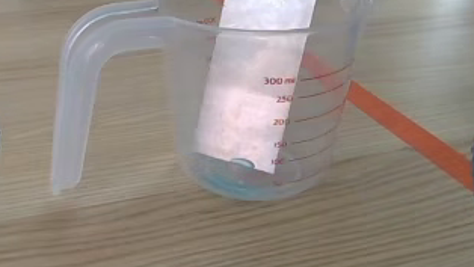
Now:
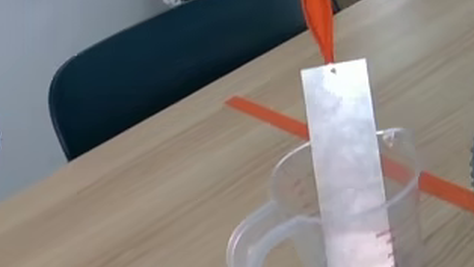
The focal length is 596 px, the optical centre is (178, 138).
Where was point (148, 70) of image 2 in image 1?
out of view
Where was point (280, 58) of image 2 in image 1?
out of view
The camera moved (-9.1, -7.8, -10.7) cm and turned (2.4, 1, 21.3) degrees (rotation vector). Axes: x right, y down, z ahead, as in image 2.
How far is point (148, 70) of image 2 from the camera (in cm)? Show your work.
Match in image 1: out of view, so can't triangulate
Depth by eye ≈ 82.9 cm
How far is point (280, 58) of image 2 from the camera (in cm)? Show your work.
Match in image 1: out of view, so can't triangulate
Depth by eye ≈ 76.6 cm
